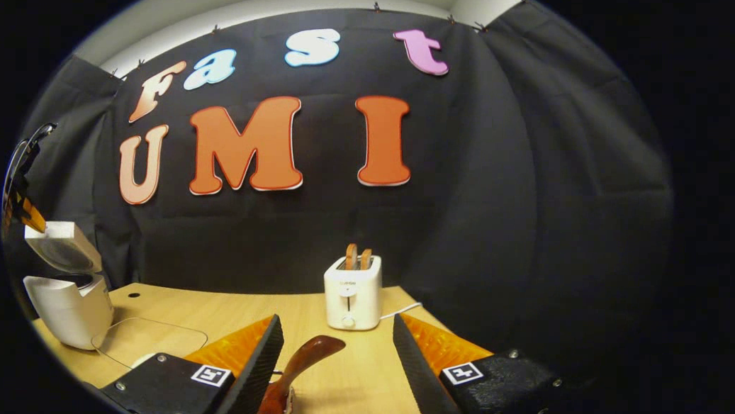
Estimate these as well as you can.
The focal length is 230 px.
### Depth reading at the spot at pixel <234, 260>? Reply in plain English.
The range from the camera to the spot at pixel <234, 260> is 0.595 meters.

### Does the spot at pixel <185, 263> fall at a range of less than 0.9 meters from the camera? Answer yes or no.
Yes

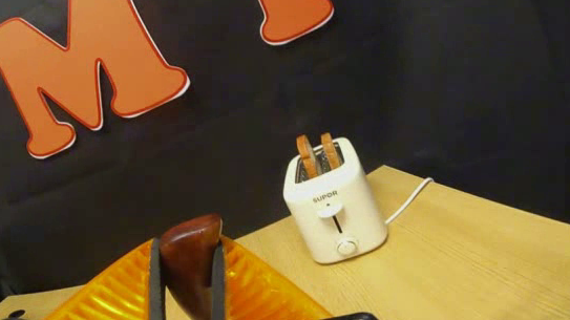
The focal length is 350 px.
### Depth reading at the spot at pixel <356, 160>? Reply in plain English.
The range from the camera to the spot at pixel <356, 160> is 0.502 meters.

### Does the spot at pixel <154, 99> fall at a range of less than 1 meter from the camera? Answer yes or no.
Yes

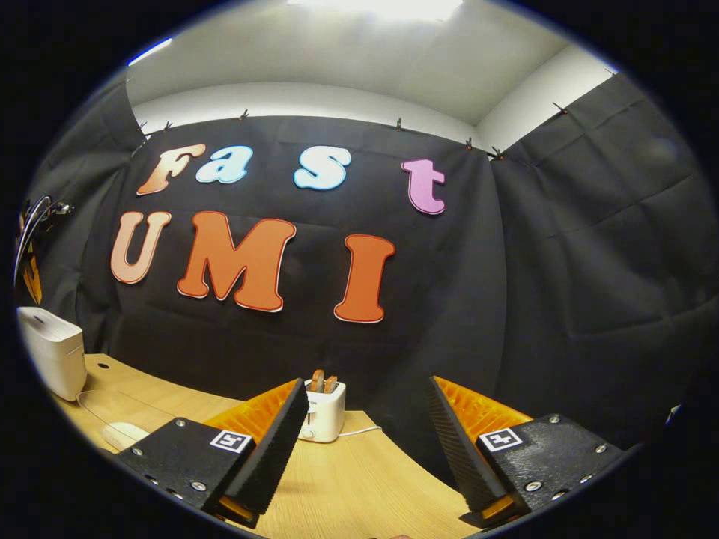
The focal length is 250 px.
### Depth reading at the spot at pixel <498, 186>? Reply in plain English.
The range from the camera to the spot at pixel <498, 186> is 0.944 meters.

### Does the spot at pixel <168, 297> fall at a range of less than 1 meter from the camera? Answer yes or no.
Yes

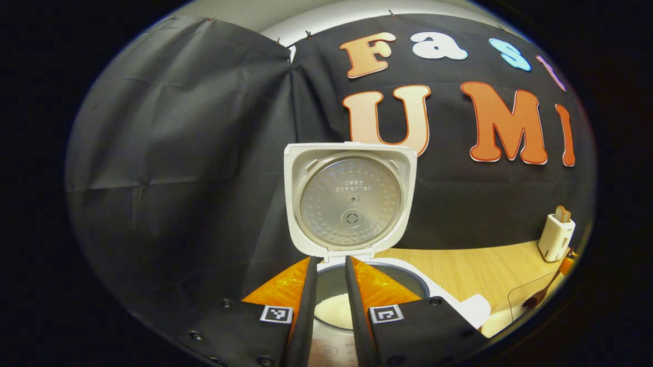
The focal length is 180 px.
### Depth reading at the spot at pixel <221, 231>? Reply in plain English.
The range from the camera to the spot at pixel <221, 231> is 0.548 meters.

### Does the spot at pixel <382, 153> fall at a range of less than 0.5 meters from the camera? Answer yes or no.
Yes

